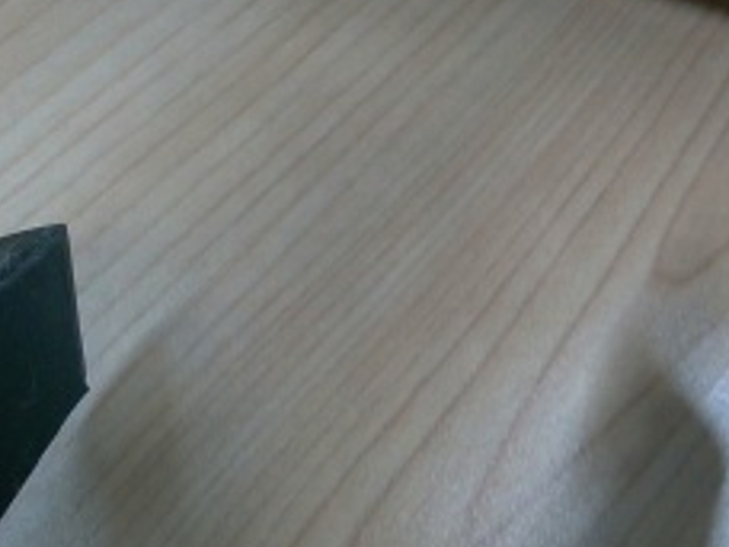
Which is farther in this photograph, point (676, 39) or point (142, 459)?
point (676, 39)

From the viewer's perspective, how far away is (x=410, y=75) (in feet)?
0.415

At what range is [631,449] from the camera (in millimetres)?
102

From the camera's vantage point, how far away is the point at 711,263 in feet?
0.375

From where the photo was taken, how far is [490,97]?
0.411 ft

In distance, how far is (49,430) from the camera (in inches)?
3.13

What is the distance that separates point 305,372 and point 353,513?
21 mm

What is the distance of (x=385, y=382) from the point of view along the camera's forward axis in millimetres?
104

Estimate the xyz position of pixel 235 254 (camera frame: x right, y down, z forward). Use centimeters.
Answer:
(-2.1, -0.3, 11.1)

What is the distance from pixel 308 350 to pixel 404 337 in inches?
0.58

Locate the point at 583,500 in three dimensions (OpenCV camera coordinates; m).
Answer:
(0.030, 0.032, 0.099)

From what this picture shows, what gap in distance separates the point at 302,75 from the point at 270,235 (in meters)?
0.033

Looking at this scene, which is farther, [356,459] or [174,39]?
[174,39]

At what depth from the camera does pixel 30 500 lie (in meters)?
0.096

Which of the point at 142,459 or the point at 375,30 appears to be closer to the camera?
the point at 142,459

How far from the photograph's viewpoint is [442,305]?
10.9cm

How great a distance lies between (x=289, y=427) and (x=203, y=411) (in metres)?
0.013

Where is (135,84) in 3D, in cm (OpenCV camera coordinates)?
(-4.2, -3.4, 12.3)

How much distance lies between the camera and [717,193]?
0.392 ft

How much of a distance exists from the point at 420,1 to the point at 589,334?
71 millimetres
